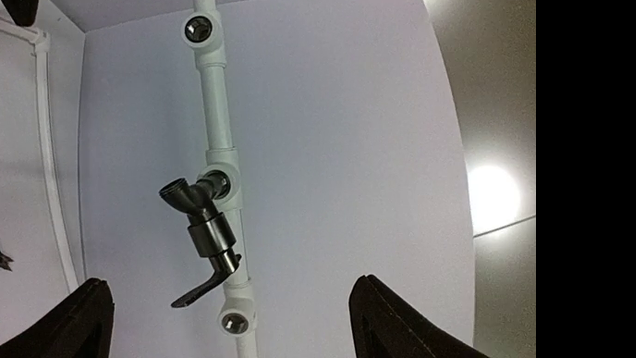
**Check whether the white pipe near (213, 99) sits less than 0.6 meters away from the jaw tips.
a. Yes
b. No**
a

